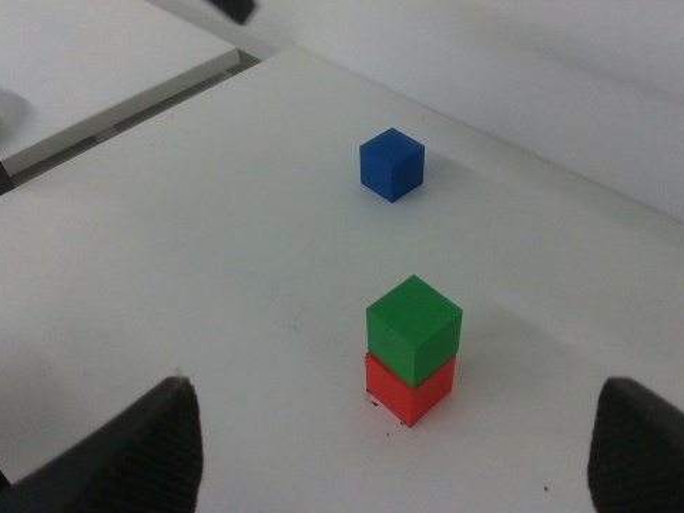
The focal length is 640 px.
deeper of pixel <593, 445> and pixel <294, 421>: pixel <294, 421>
deeper object, pixel <631, 54> vs pixel <84, 146>: pixel <84, 146>
nearest pick (pixel <22, 428>, pixel <284, 272>): pixel <22, 428>
pixel <309, 170> observed depth (centimetres): 73
pixel <593, 445> ↔ pixel <284, 272> distance (centimetres): 52
3D dist pixel <294, 421> to pixel <309, 170> (centimetres): 31
